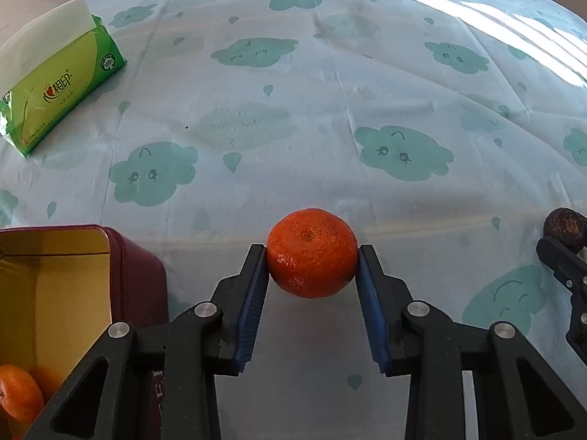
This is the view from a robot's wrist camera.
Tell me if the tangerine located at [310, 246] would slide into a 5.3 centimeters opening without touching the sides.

Yes.

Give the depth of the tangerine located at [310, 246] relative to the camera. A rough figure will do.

Around 4 inches.

